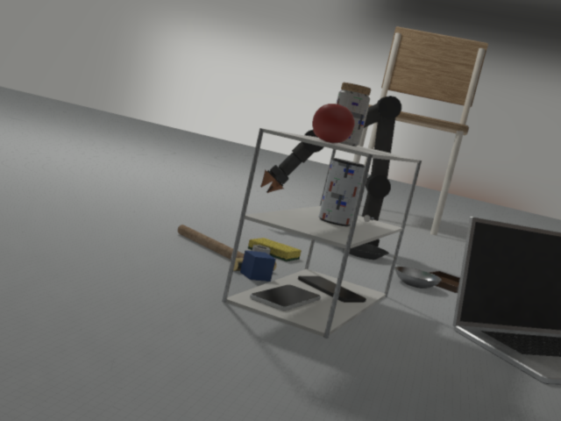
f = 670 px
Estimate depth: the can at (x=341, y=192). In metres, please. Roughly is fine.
1.3m
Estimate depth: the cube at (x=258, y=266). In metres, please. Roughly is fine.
1.4m
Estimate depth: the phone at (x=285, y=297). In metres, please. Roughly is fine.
1.2m
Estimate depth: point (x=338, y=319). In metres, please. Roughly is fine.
1.2m
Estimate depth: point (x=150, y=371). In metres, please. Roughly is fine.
0.8m
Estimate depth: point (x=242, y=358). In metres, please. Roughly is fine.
0.9m
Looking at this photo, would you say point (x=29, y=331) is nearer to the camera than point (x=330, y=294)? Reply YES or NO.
YES
